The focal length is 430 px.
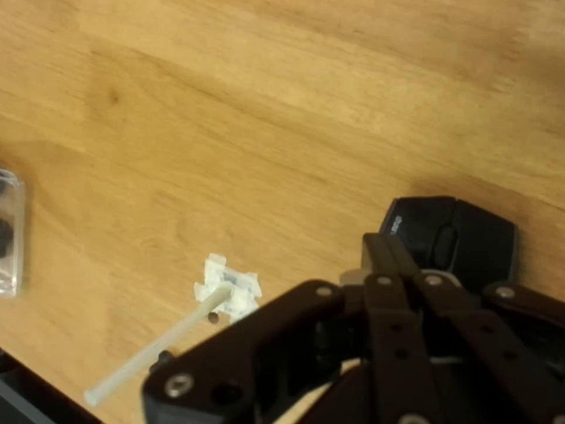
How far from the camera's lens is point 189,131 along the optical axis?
25.5 cm

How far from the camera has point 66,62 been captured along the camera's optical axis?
287 mm

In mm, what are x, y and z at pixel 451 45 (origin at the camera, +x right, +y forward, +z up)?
(72, 181, 71)

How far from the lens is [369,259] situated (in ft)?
0.485

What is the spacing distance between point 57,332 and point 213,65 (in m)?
0.266

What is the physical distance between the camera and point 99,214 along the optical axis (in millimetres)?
309

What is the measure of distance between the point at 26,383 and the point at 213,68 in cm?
196.3

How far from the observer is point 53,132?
309 mm

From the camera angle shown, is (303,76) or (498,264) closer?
(498,264)

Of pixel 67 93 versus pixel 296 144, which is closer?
pixel 296 144

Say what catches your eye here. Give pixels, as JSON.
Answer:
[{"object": "clear container", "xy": [12, 235]}]

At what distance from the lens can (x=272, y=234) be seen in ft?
0.808

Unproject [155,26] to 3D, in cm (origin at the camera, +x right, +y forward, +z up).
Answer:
(-7.2, 24.9, 10.5)

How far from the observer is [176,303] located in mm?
295

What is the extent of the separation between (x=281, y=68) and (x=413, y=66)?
6.6cm

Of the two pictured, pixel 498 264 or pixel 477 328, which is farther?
pixel 498 264

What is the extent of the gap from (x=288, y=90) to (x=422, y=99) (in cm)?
6.7

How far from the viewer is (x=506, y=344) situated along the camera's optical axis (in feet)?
0.295
